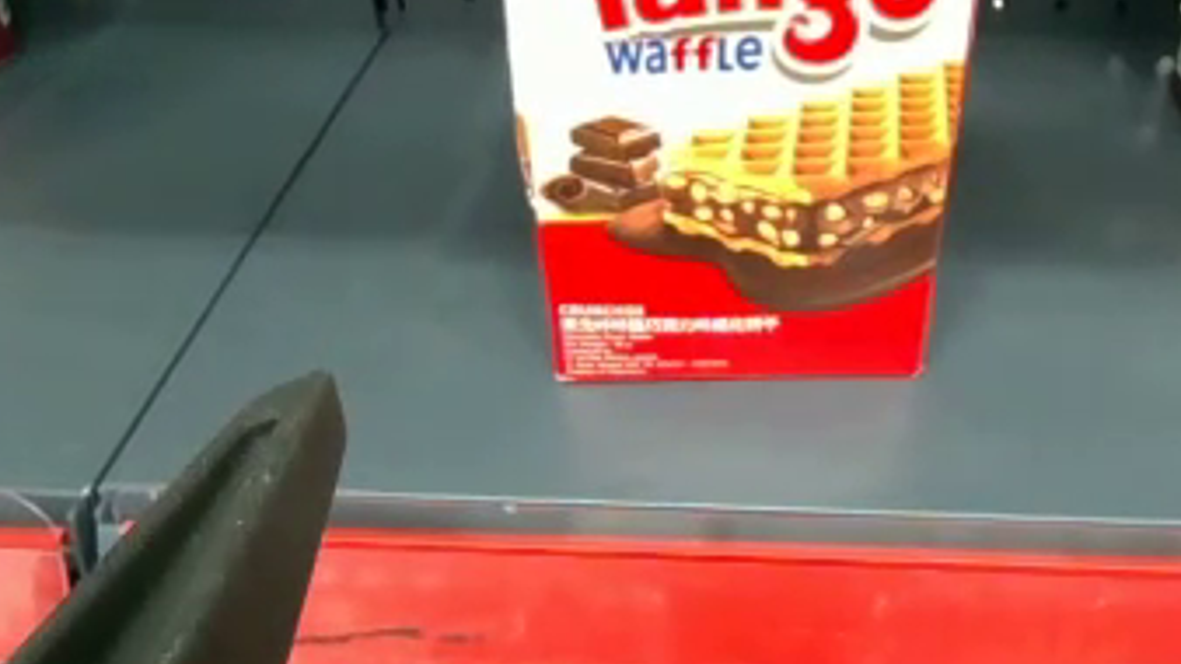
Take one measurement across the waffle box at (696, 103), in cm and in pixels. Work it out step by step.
Physical span ≈ 9.5 cm
Opposite edges: (515, 103), (962, 103)
Span in pixels = 962 - 515 = 447 px
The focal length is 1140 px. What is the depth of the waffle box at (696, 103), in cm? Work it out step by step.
Distance from the camera = focal length × physical span / span in pixels = 1140 × 9.5 / 447 = 24.2 cm
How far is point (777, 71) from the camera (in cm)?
23.6
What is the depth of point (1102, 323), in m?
0.300
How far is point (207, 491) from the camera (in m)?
0.100
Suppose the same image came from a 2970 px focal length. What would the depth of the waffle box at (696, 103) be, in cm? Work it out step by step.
Distance from the camera = focal length × physical span / span in pixels = 2970 × 9.5 / 447 = 63.1 cm
